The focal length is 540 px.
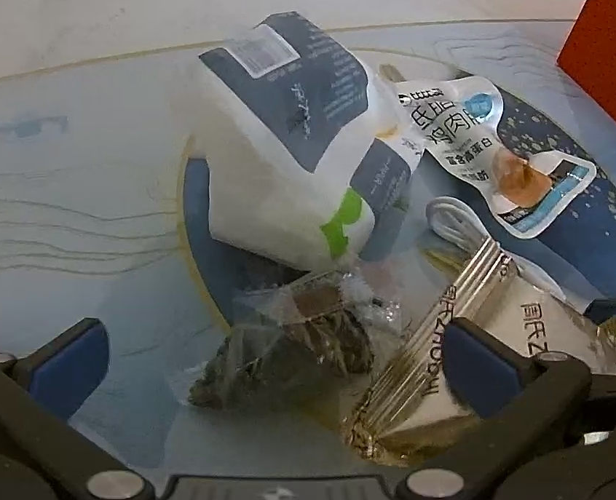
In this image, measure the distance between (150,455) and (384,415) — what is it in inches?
2.79

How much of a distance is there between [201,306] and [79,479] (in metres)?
0.127

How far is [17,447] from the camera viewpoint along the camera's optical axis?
0.224ft

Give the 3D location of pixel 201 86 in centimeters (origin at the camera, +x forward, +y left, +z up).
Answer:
(15.4, 3.1, 4.8)

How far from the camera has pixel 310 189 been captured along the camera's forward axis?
0.527 ft

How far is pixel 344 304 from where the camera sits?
0.500 ft

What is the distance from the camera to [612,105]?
1.113 feet

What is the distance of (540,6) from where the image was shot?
442 millimetres

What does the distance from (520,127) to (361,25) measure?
123mm

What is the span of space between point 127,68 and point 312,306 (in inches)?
7.08

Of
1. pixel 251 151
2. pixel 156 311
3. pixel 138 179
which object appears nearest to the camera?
pixel 251 151

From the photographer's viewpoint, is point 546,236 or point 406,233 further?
point 546,236

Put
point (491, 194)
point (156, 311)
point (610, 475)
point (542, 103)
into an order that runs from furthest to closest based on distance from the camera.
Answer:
point (542, 103), point (491, 194), point (156, 311), point (610, 475)

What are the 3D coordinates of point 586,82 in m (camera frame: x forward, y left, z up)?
(0.353, -0.209, 0.118)

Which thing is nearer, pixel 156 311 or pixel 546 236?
pixel 156 311

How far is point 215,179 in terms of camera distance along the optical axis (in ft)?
0.544

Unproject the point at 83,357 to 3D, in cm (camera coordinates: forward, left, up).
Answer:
(12.1, 5.3, -2.7)

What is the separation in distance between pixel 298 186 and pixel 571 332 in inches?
3.81

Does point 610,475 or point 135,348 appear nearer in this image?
point 610,475

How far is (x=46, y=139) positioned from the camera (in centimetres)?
21.8

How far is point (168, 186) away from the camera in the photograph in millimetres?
218

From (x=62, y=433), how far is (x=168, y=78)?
0.731ft

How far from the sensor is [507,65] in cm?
34.8
